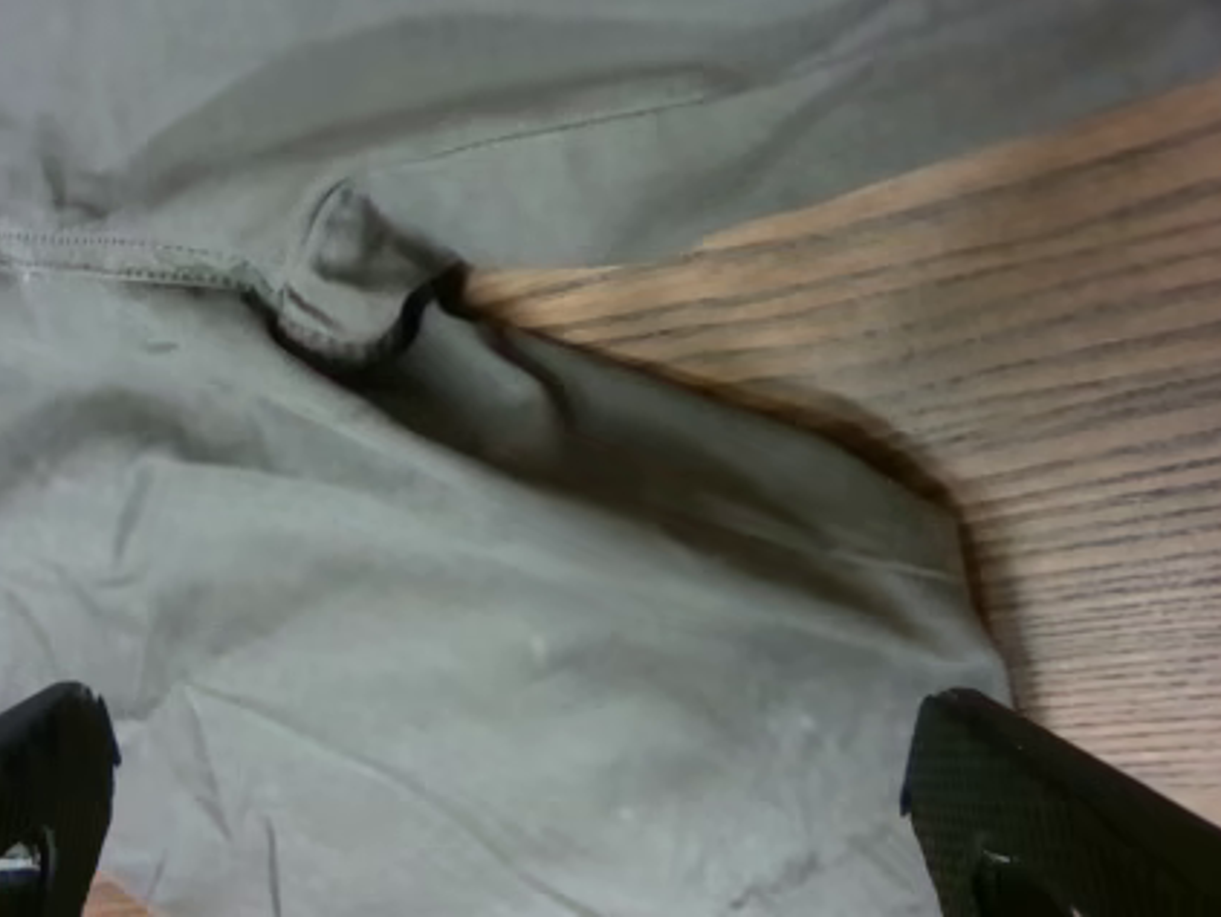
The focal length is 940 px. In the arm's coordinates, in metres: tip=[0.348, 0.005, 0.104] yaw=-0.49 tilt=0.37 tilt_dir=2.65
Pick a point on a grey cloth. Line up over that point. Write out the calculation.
Grey cloth: at (458, 632)
Where the gripper would land: (715, 349)
Error right in the picture ≈ -0.057 m
Error up in the picture ≈ -0.085 m
Picture right, in the arm's axes = (cos(yaw), sin(yaw)) = (cos(-0.49), sin(-0.49)) = (0.882, -0.471)
Picture up, in the arm's axes = (-sin(yaw), cos(yaw)) = (0.471, 0.882)
Move = error right * picture right + error up * picture up = -0.057 * (0.882, -0.471) + (-0.085) * (0.471, 0.882) = (-0.090, -0.048) m
Goal = tip + move = (0.348, 0.005) + (-0.090, -0.048) = (0.258, -0.043) m
Distance to move = sqrt((-0.090)^2 + (-0.048)^2) = 0.102 m
Lined up already (within 0.02 m)? 0.102 >= 0.02, so no
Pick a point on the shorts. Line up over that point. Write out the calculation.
Shorts: at (750, 571)
Where the gripper would land: (715, 349)
Error right in the picture ≈ 0.013 m
Error up in the picture ≈ -0.045 m
Picture right, in the arm's axes = (cos(yaw), sin(yaw)) = (cos(-0.49), sin(-0.49)) = (0.882, -0.471)
Picture up, in the arm's axes = (-sin(yaw), cos(yaw)) = (0.471, 0.882)
Move = error right * picture right + error up * picture up = 0.013 * (0.882, -0.471) + (-0.045) * (0.471, 0.882) = (-0.010, -0.046) m
Goal = tip + move = (0.348, 0.005) + (-0.010, -0.046) = (0.338, -0.041) m
Distance to move = sqrt((-0.010)^2 + (-0.046)^2) = 0.047 m
Lined up already (within 0.02 m)? 0.047 >= 0.02, so no
